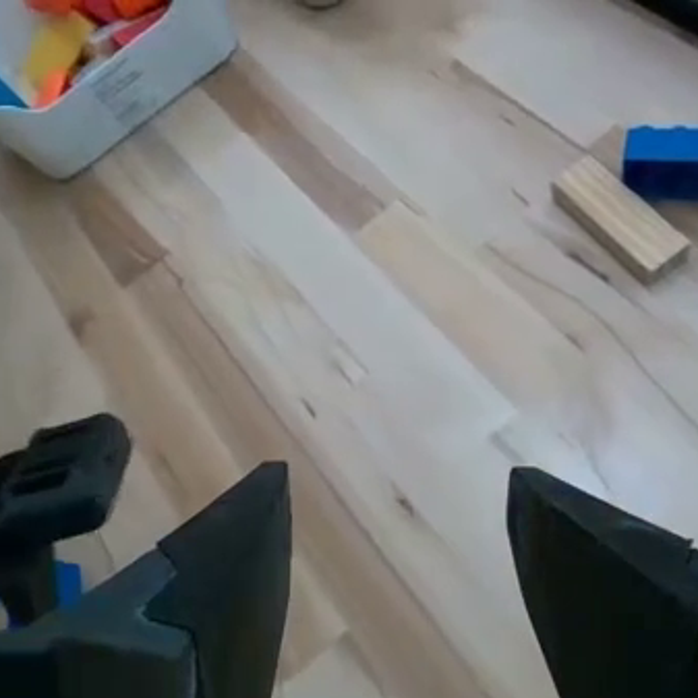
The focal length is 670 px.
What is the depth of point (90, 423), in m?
0.256
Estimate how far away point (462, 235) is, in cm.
38.1
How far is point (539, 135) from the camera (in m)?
0.390
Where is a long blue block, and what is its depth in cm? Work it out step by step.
Pixel: (694, 164)
Edge pixels: (696, 129), (696, 199)
Apparent size = 199 - 129 = 70 px
Actual size ≈ 3.5 cm
Depth = focal length · actual size / apparent size = 670 · 3.5 / 70 = 33.5 cm
